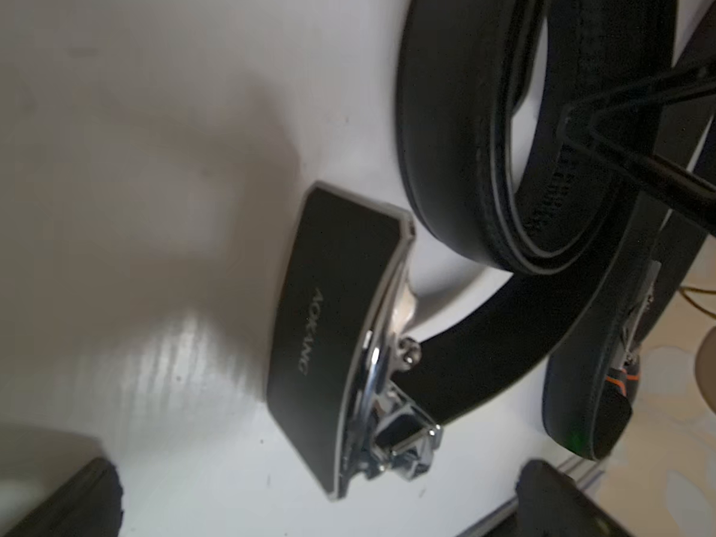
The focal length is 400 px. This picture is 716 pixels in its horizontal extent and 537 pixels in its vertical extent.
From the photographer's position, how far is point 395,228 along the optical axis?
81 millimetres

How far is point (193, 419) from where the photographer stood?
0.351 ft

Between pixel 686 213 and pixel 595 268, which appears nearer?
pixel 686 213

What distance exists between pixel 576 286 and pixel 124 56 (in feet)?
0.59

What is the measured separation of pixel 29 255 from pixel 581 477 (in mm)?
571

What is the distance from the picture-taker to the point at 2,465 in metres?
0.08

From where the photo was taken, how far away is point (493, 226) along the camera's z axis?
0.12 m

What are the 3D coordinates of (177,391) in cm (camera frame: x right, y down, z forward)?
(-4.7, 3.0, 10.1)

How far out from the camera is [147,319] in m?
0.09

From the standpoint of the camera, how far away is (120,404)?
0.09 meters

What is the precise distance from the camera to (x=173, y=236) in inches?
3.51

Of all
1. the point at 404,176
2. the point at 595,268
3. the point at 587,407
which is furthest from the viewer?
the point at 587,407

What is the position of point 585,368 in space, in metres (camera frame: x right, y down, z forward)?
(0.145, 0.060, 0.278)

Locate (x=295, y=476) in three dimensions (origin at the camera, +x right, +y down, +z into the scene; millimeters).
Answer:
(-23, 69, 144)

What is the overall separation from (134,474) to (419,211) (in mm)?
113

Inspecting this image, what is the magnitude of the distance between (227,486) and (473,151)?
11.6 cm

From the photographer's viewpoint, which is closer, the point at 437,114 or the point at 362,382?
the point at 362,382

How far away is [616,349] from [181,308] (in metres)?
0.28

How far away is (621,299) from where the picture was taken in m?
0.27

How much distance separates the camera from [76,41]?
0.07 m

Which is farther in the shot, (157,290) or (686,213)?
(686,213)

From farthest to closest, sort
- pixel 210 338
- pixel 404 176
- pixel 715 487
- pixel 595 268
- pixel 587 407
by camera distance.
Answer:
pixel 715 487
pixel 587 407
pixel 595 268
pixel 404 176
pixel 210 338

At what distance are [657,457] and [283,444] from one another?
0.62 m
